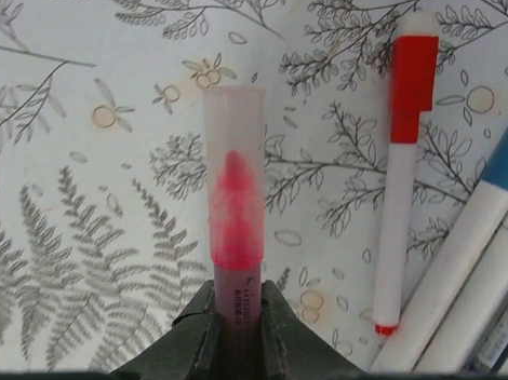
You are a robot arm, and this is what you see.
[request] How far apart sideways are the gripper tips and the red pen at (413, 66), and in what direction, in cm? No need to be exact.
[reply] right 5 centimeters
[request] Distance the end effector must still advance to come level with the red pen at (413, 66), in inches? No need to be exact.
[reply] 2 inches
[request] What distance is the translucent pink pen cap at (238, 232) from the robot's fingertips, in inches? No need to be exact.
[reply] 2 inches
